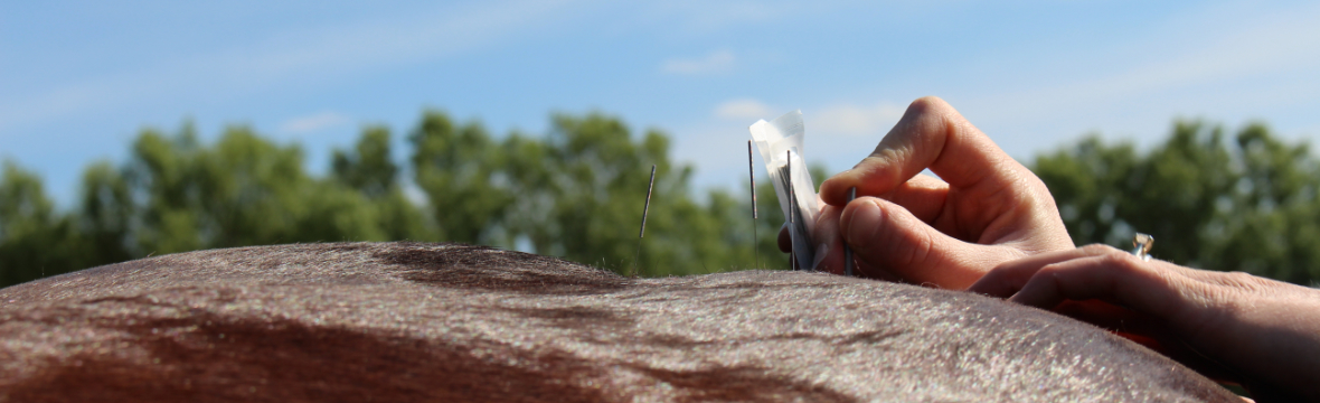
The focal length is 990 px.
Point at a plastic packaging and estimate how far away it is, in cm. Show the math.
Position in the image: (792, 167)
Endpoints: (776, 119), (811, 268)
Apparent span = sqrt((811 - 776)^2 + (268 - 119)^2) = 153 px
True span: about 6.8 cm
Depth = focal length * true span / apparent span = 990 * 6.8 / 153 = 44.0 cm
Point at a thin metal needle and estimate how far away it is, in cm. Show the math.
Position in the image: (753, 207)
Endpoints: (748, 140), (756, 268)
Apparent span = sqrt((756 - 748)^2 + (268 - 140)^2) = 128 px
True span: about 5.7 cm
Depth = focal length * true span / apparent span = 990 * 5.7 / 128 = 44.1 cm
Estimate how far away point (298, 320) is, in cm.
23.8
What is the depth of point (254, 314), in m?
0.238
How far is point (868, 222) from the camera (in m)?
0.435
